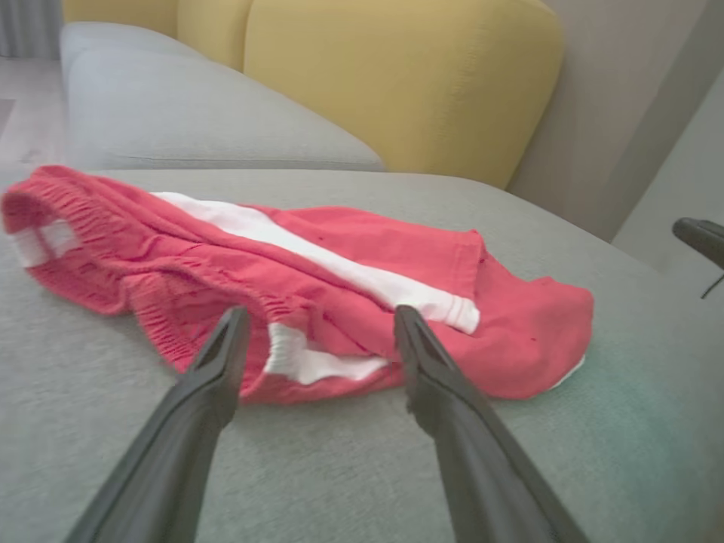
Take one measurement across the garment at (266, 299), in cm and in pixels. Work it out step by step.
True size ≈ 33.9 cm
Opposite edges: (23, 264), (586, 346)
Size in pixels = √((586 − 23)² + (346 − 264)²) = 569 px
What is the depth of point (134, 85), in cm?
76.1
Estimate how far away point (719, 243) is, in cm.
19.5
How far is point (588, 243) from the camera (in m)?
0.461
